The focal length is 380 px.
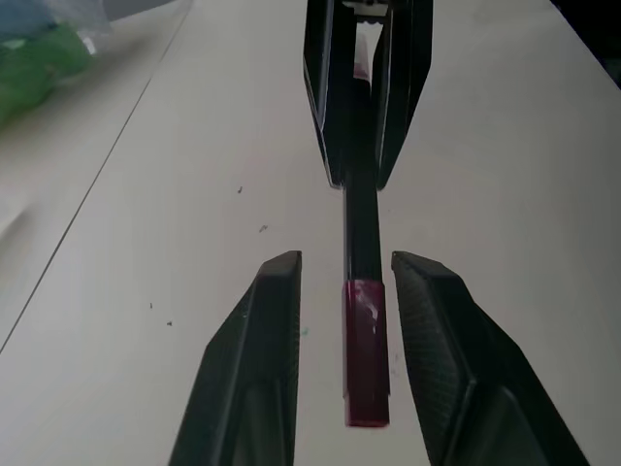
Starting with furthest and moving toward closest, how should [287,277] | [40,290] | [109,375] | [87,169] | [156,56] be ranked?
[156,56] → [87,169] → [40,290] → [109,375] → [287,277]

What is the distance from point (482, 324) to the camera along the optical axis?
2.63 inches

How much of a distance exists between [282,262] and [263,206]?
0.129 m

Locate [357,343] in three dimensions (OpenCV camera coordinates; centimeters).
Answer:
(1.0, 2.3, 8.2)

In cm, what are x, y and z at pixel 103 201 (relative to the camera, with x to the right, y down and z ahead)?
(-15.0, -2.4, 27.7)

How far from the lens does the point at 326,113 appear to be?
0.368 feet

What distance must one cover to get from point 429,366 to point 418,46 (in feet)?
0.302

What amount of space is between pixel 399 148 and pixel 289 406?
2.99 inches

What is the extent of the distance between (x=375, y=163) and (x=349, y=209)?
0.060ft

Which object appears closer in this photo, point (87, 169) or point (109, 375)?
point (109, 375)

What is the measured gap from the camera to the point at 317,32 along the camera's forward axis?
113mm

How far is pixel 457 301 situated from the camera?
0.072 meters

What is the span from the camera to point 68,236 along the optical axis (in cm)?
26.1

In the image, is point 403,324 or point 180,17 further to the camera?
point 180,17

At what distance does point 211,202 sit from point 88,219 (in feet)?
0.317

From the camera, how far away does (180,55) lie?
412 millimetres

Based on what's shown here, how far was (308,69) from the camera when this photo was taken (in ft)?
0.374

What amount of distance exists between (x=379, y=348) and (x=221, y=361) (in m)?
0.033

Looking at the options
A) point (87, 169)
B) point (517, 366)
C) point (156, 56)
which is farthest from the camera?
point (156, 56)

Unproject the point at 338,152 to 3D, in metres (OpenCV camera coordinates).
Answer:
(0.008, -0.024, 0.113)

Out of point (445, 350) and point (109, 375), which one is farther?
point (109, 375)

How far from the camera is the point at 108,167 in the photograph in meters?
0.305

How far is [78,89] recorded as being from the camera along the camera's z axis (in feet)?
1.383
